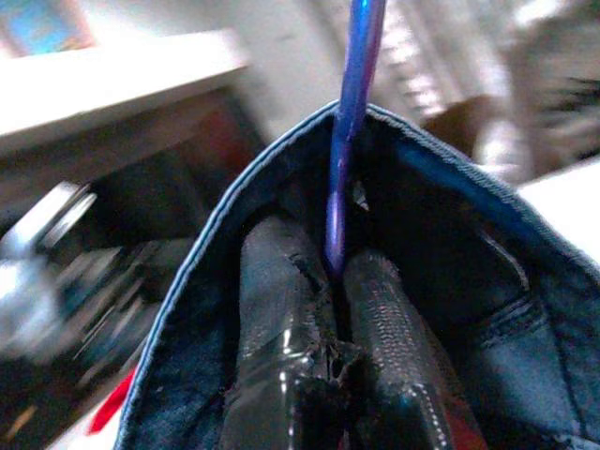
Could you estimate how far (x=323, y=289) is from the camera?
0.064 m

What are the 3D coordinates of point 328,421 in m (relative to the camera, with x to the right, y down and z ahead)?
(0.004, 0.028, 0.053)

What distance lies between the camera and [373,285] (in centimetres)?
6.7

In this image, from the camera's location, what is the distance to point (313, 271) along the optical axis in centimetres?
6.7

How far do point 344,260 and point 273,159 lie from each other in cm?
2.9

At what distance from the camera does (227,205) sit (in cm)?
8.2

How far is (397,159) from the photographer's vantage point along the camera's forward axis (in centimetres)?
9.2

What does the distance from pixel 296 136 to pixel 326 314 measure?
0.147 feet

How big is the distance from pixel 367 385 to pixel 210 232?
45 mm

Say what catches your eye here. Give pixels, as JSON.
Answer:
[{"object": "thin purple hanger", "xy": [356, 112]}]

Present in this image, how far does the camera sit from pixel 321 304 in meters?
0.061

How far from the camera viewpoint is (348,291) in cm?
6.9

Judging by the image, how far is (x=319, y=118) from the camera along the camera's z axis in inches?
3.49

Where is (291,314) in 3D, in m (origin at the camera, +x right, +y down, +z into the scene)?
(-0.001, 0.015, 0.058)

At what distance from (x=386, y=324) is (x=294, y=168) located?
0.144ft
